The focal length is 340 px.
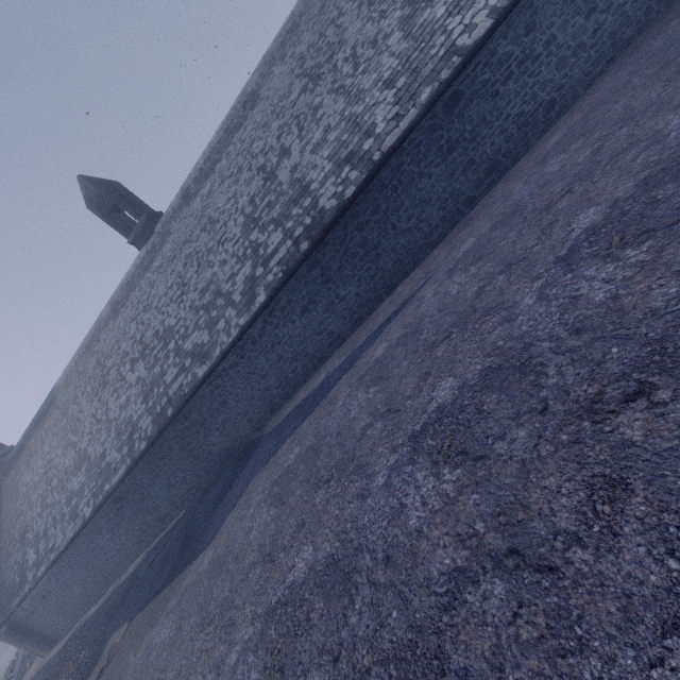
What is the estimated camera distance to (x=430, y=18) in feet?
30.3

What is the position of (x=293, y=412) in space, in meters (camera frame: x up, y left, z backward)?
(-2.31, 1.47, -10.81)

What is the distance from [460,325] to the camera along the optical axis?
598 cm

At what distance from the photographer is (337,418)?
768 cm

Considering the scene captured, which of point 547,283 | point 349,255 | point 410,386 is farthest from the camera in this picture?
point 349,255

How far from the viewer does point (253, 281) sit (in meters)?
11.3

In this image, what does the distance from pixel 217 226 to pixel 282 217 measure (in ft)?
12.7

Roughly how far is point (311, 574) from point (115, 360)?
15575mm

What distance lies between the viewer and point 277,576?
538 centimetres

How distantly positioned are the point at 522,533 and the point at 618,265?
10.6ft

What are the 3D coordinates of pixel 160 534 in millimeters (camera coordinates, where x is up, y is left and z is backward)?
(-8548, 7849, -14906)

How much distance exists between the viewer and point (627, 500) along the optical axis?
2.43 meters

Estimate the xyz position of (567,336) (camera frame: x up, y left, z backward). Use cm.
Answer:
(4, -259, -387)

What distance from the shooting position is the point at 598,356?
133 inches

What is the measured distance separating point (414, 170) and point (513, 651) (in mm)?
9958

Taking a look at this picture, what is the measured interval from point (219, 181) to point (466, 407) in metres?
14.1

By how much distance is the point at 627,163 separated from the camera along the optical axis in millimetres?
5172

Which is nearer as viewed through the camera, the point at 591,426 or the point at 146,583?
the point at 591,426

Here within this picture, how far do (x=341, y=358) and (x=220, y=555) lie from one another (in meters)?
5.86

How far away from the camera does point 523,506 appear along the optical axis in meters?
3.00

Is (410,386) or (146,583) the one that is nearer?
(410,386)

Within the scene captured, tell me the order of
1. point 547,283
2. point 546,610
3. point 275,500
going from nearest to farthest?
point 546,610
point 547,283
point 275,500

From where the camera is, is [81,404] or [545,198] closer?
[545,198]
